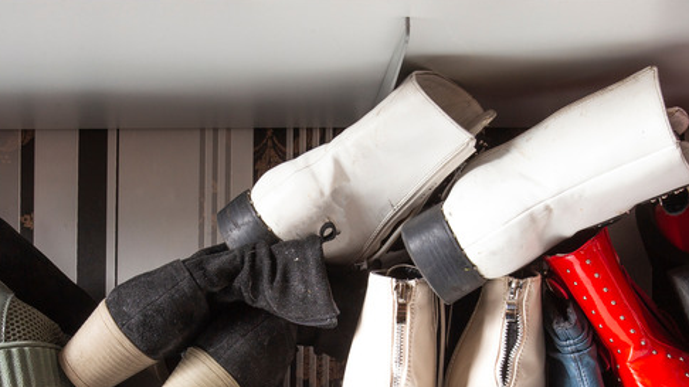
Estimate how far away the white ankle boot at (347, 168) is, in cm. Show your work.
Opposite edges: (232, 249), (466, 91)
Real size ≈ 32.1 cm
Apparent size = sqrt((466 - 232)^2 + (249 - 91)^2) = 282 px
Focal length ≈ 770 px
Depth = focal length * real size / apparent size = 770 * 32.1 / 282 = 87.6 cm
